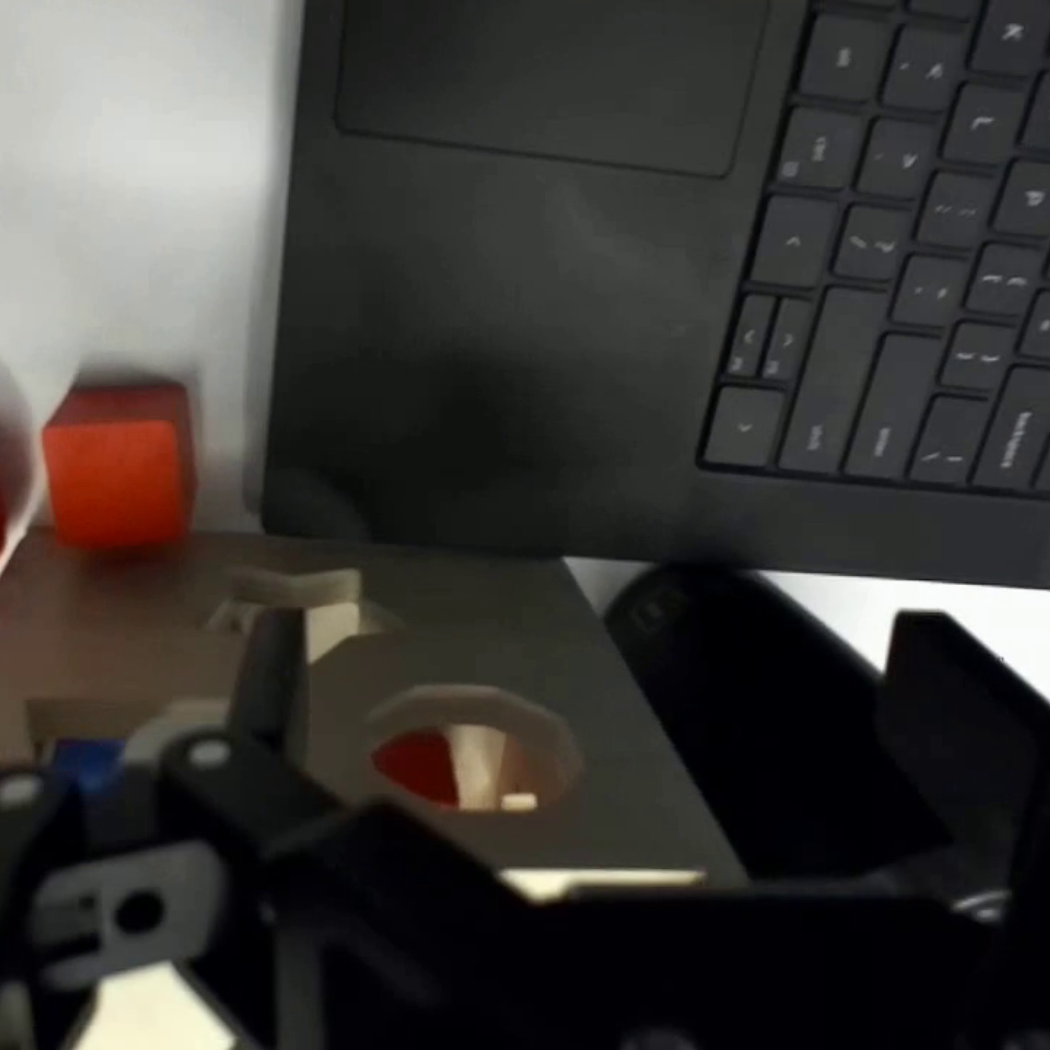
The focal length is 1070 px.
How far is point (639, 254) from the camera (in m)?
0.248
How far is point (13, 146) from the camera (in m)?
0.233
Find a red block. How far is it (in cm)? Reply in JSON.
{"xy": [120, 432], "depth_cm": 23.0}
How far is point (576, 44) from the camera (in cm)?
22.9
